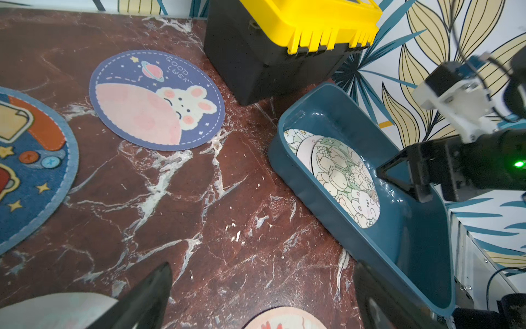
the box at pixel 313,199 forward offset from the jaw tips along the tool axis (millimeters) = 157
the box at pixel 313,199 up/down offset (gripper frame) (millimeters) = down by 79
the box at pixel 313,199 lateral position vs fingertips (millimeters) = right by 75
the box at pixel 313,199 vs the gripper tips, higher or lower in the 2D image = higher
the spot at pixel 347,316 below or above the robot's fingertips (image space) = below
